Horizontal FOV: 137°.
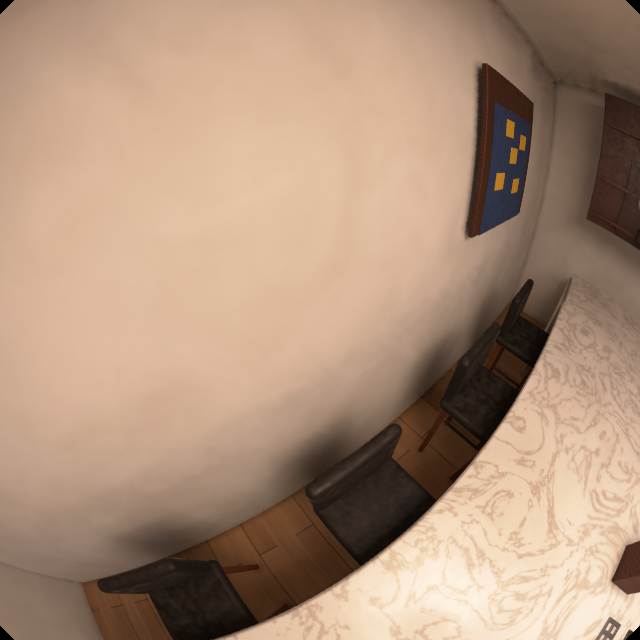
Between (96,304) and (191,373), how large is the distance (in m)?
0.291

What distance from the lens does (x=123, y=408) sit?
0.509 metres

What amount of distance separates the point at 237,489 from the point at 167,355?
2.942 ft

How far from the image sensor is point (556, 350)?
110.2 cm

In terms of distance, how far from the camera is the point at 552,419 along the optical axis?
0.822 m

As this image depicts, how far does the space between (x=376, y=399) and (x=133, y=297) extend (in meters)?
1.284

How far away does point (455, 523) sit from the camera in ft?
2.057

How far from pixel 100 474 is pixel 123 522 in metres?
0.455

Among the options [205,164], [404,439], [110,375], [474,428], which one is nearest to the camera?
[205,164]

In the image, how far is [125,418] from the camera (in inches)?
20.63

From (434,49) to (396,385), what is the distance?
1.595m

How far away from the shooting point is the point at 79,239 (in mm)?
306

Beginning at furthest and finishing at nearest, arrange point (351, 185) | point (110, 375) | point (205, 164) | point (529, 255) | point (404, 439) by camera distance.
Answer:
point (529, 255)
point (404, 439)
point (351, 185)
point (110, 375)
point (205, 164)

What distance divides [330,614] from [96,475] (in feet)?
2.740

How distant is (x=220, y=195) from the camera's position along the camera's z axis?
434 mm

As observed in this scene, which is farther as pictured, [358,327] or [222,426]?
[358,327]

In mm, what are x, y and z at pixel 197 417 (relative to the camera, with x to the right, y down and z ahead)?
(-353, 281, 679)

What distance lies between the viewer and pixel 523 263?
2424mm

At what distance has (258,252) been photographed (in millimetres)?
549

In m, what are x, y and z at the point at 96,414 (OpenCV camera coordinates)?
(-0.548, 0.232, 0.463)

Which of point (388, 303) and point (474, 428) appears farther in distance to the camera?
point (474, 428)

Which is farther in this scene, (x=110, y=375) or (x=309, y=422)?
(x=309, y=422)

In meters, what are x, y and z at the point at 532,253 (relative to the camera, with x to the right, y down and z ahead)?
(2.396, -0.750, 2.274)
